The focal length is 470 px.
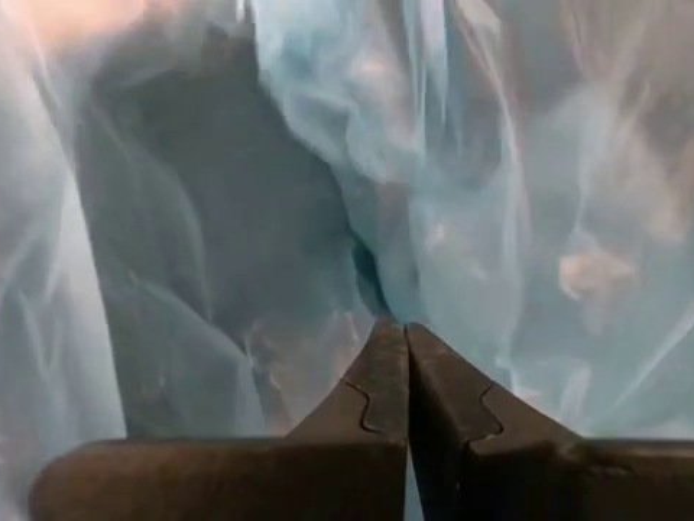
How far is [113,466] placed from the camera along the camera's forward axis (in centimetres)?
3.5

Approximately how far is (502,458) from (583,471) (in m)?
0.016

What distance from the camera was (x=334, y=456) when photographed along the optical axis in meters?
0.035

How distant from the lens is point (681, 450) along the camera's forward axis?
1.35 inches

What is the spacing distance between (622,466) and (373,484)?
19 millimetres

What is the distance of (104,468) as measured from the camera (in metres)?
0.035

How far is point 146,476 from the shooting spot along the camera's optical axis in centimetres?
3.6

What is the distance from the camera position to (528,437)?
57 mm

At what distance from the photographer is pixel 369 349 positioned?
0.088 meters

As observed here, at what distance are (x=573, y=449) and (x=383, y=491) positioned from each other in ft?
0.052

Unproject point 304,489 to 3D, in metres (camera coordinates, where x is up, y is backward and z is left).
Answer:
(-0.018, -0.036, 0.003)

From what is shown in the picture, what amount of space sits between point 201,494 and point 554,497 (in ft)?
0.098

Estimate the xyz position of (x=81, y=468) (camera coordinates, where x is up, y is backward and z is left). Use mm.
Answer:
(-16, -36, 20)

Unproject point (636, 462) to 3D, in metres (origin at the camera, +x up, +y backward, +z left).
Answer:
(-0.015, -0.034, -0.022)

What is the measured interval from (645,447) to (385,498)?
0.020 m

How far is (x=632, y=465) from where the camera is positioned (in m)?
0.035

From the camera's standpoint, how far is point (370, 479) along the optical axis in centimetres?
3.5
